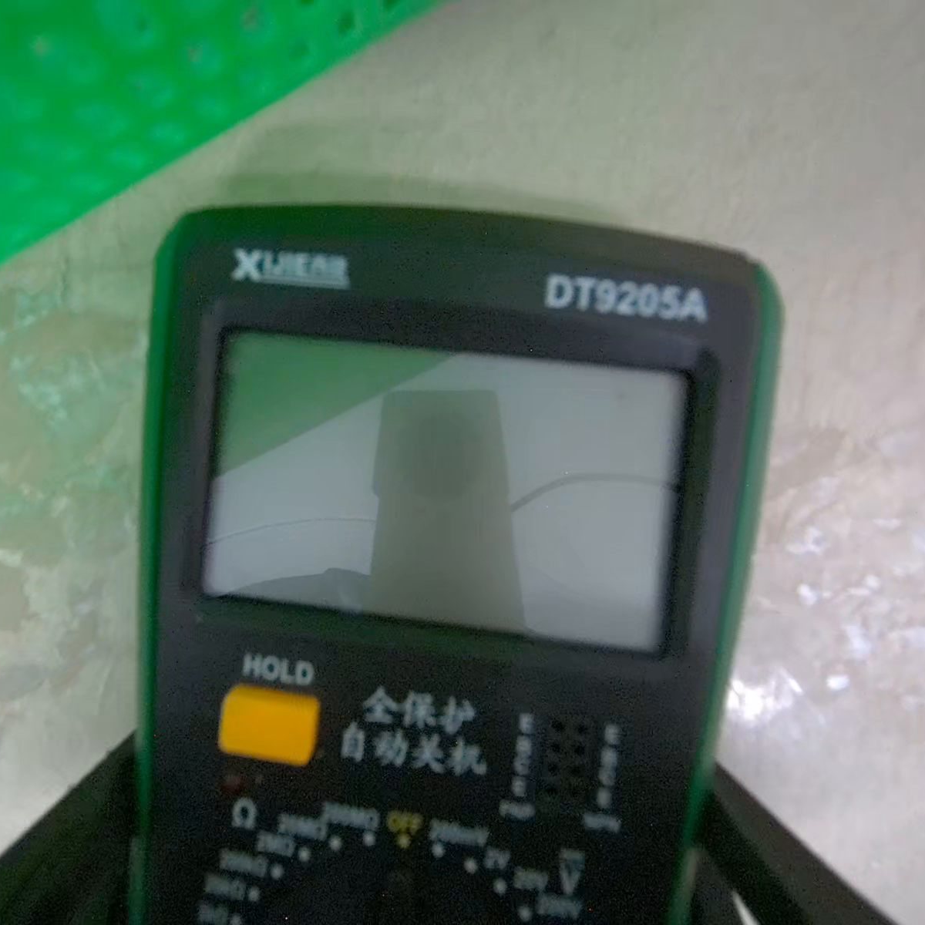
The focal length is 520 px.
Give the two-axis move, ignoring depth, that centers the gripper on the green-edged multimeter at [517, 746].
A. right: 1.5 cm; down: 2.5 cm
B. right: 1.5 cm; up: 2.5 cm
B.
